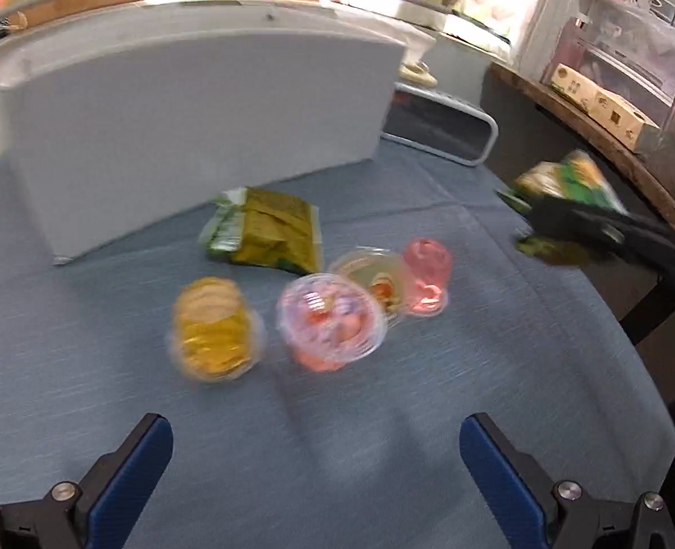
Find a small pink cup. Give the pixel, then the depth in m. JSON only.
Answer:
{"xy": [427, 276], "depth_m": 0.197}

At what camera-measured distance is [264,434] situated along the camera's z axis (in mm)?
135

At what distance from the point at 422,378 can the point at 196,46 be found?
212 mm

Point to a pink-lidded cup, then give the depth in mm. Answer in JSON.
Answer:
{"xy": [330, 322], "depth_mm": 149}

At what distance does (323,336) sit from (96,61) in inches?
6.70

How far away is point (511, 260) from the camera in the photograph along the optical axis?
26.9 cm

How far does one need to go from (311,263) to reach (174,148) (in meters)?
0.108

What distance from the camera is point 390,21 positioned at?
1.077 feet

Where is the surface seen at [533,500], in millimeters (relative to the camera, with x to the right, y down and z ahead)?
(47, 50, 59)

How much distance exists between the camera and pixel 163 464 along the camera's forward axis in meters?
0.087

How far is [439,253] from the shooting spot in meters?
0.201

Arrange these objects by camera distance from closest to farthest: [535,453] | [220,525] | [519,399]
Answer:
[220,525] < [535,453] < [519,399]

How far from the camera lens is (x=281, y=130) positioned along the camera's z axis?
0.750 feet

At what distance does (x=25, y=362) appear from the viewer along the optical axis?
121mm

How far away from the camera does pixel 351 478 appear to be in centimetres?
12.9

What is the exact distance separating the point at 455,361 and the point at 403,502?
0.278 ft

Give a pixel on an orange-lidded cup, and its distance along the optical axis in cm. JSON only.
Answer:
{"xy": [370, 276], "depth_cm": 17.6}

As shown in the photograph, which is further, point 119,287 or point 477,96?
point 477,96

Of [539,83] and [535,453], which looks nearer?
[535,453]

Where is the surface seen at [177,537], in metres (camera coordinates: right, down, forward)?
(-0.061, 0.099, 0.095)

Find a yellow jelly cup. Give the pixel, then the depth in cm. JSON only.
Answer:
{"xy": [214, 328], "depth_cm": 13.6}
